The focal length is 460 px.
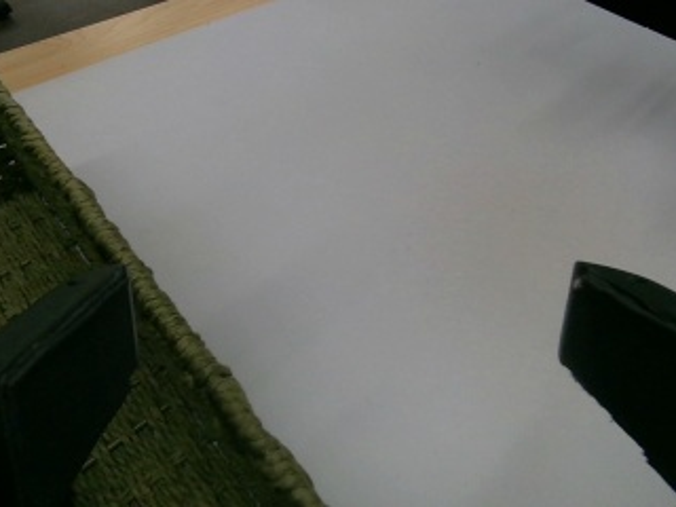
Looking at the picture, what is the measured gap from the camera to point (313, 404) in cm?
23.8

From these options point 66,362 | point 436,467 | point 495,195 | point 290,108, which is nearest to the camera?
point 66,362

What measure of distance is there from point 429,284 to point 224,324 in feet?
0.422

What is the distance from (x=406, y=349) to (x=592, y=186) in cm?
21.7

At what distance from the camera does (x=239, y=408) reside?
11.5cm

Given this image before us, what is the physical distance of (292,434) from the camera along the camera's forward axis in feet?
0.747

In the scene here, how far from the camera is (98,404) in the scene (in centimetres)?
7.3

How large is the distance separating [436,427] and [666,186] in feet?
0.943

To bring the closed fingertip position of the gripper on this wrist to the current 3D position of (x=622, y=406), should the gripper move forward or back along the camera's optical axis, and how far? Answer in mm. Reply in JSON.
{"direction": "back", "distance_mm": 32}

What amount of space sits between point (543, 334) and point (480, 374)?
52 millimetres

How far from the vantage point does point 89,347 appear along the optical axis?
71 millimetres

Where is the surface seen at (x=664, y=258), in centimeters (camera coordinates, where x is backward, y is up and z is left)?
(-33.4, -0.4, -22.5)

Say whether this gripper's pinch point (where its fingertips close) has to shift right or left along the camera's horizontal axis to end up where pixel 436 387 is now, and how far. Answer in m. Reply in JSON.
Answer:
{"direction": "right", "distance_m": 0.053}

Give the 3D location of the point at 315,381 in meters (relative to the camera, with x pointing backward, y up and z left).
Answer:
(-0.245, -0.068, 0.012)

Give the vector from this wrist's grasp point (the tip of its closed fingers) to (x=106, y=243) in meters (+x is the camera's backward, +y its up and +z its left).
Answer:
(-0.021, 0.010, 0.071)

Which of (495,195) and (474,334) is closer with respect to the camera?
(474,334)

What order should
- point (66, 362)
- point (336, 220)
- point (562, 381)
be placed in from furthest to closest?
point (336, 220)
point (562, 381)
point (66, 362)

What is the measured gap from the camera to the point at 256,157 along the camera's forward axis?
338 mm

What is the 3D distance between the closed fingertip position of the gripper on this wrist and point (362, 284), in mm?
173

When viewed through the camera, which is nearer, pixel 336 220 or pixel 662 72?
pixel 336 220

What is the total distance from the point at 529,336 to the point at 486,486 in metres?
0.093

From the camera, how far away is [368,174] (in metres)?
0.343

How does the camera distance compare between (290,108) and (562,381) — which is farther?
(290,108)

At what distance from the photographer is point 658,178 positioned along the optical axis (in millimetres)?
385

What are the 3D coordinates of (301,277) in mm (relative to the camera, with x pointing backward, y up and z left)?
(-282, -15, 23)

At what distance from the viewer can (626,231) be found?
34.6 cm

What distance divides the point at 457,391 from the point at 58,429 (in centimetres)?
22.4
